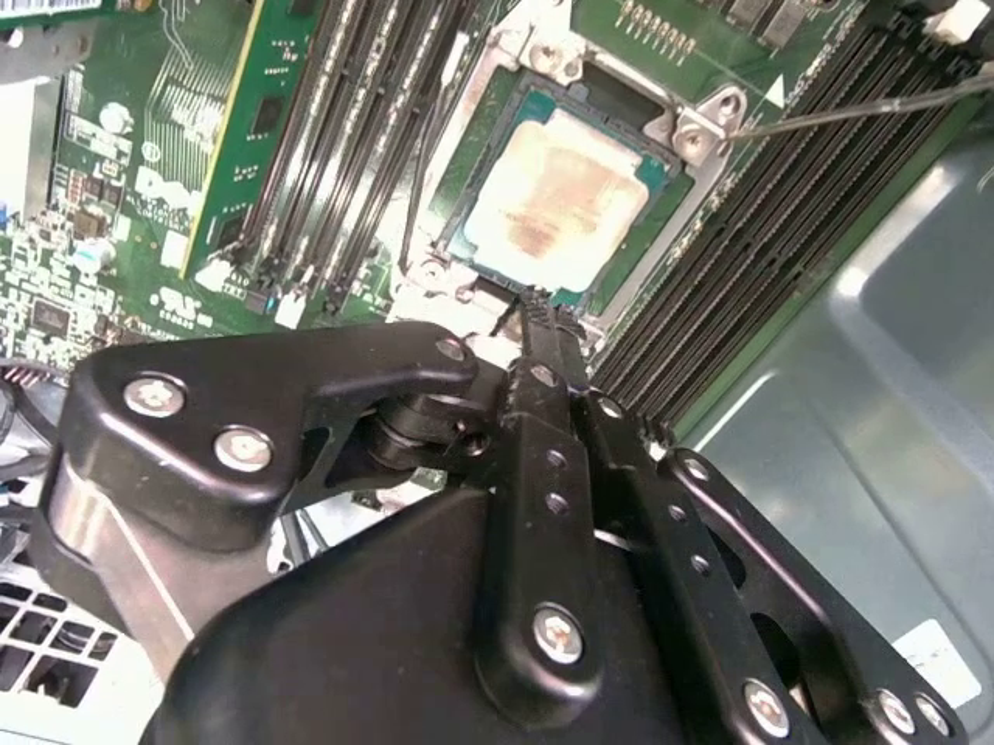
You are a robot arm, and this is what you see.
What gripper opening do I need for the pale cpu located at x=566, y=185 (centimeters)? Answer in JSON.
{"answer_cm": 4.3}
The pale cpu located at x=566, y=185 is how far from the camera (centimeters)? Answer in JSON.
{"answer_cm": 17.3}
